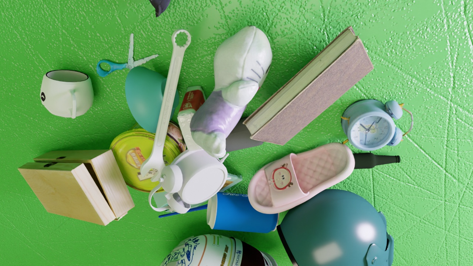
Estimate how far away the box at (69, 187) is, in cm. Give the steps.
Edges: (19, 167), (134, 206)
Physical size parallel to the image plane ≈ 24.4 cm
Apparent size = √((134 - 19)² + (206 - 167)²) = 121 px
Focal length ≈ 340 px
Depth = focal length × physical size / apparent size = 340 × 24.4 / 121 = 68.6 cm
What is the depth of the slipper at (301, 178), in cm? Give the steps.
Edges: (249, 200), (351, 151)
Physical size parallel to the image plane ≈ 22.2 cm
Apparent size = √((351 - 249)² + (200 - 151)²) = 113 px
Depth = focal length × physical size / apparent size = 340 × 22.2 / 113 = 66.8 cm
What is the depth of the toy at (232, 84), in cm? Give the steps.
Edges: (258, 28), (199, 146)
Physical size parallel to the image plane ≈ 20.9 cm
Apparent size = √((258 - 199)² + (146 - 28)²) = 132 px
Depth = focal length × physical size / apparent size = 340 × 20.9 / 132 = 53.8 cm
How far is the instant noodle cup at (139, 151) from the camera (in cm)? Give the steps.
Edges: (120, 171), (181, 132)
Physical size parallel to the image plane ≈ 14.4 cm
Apparent size = √((181 - 120)² + (171 - 132)²) = 72 px
Depth = focal length × physical size / apparent size = 340 × 14.4 / 72 = 68.0 cm
